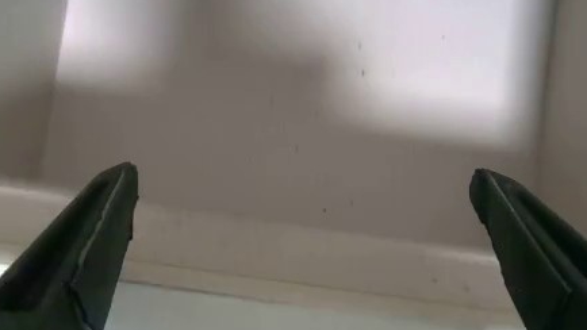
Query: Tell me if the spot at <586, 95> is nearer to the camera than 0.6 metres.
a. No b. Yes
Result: b.
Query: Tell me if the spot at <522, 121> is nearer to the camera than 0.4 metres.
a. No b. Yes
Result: b.
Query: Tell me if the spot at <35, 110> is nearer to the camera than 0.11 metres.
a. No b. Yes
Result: a.
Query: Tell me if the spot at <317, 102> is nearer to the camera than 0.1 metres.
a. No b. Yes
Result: a.
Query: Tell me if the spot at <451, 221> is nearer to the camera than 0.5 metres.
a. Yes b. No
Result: a.
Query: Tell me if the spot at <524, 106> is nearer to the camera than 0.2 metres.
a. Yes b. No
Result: b.
